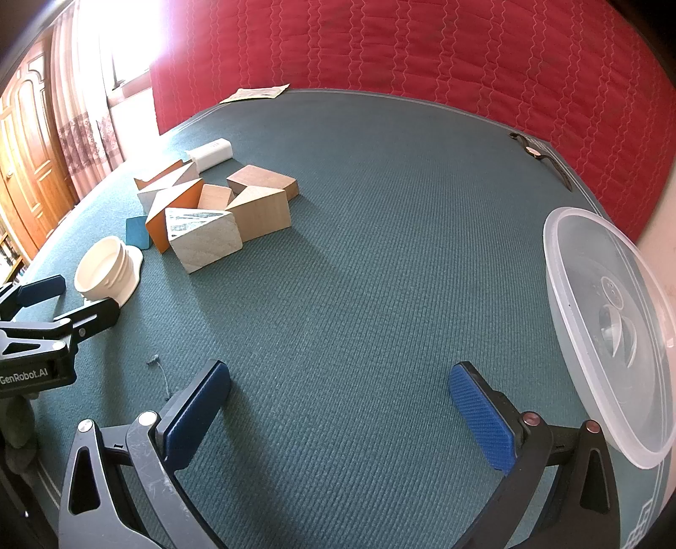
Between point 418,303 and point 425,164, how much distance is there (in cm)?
17.2

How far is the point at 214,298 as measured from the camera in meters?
0.13

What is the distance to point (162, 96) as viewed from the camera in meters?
0.55

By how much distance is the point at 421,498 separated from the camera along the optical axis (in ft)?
0.25

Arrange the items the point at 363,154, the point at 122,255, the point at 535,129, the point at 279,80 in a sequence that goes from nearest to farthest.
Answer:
the point at 122,255
the point at 363,154
the point at 535,129
the point at 279,80

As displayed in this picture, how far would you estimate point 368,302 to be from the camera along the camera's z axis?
0.440 feet

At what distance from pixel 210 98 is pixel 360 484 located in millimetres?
867

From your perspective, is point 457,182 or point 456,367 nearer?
point 456,367

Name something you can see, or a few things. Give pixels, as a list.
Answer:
- clear plastic tub (608, 321)

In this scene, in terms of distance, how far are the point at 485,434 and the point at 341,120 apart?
37.7cm

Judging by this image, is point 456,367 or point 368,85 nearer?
point 456,367

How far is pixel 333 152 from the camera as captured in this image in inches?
9.53

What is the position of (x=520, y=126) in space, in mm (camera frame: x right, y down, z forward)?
(408, -361, 394)

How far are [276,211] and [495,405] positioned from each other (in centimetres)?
15.3

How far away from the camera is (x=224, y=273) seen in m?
0.14

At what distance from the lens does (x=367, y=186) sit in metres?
0.20

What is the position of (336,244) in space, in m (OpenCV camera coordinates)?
(-0.002, -0.026, 0.159)

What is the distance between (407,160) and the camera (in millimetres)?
236
